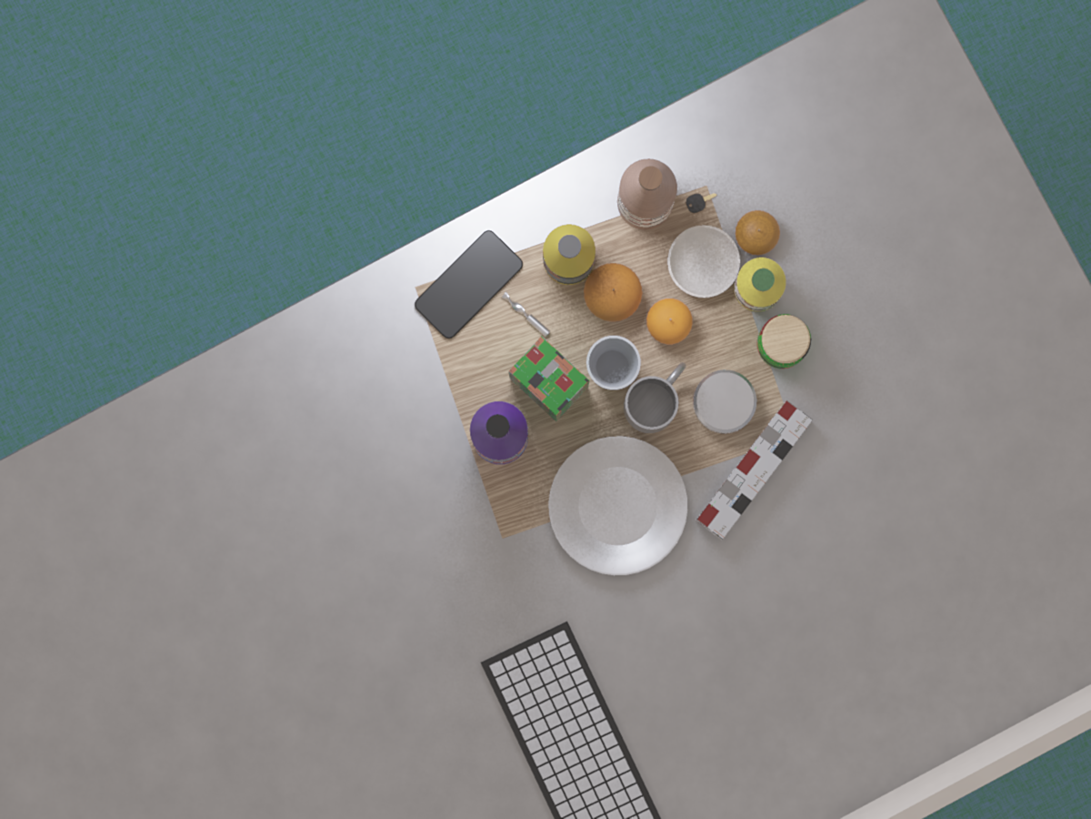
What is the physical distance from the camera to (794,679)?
5.461 meters

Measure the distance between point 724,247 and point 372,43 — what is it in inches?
40.39

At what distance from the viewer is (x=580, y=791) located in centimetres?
543.6

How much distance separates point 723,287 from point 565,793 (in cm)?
71.3

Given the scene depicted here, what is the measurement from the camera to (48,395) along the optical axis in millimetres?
6269

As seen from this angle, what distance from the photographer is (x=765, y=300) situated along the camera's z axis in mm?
5384

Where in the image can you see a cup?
(613, 362)

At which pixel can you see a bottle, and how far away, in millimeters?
(499, 432), 5177 millimeters

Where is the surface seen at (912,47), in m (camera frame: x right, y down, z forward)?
(0.499, -0.492, 5.506)

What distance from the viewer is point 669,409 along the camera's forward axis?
5476 mm

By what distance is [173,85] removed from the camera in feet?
20.650

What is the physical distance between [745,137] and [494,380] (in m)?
0.475

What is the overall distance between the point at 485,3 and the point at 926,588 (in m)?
1.352

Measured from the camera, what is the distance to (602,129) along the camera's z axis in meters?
6.290

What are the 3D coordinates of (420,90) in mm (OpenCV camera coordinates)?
(-195, -496, 6294)

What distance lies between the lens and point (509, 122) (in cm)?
629.1
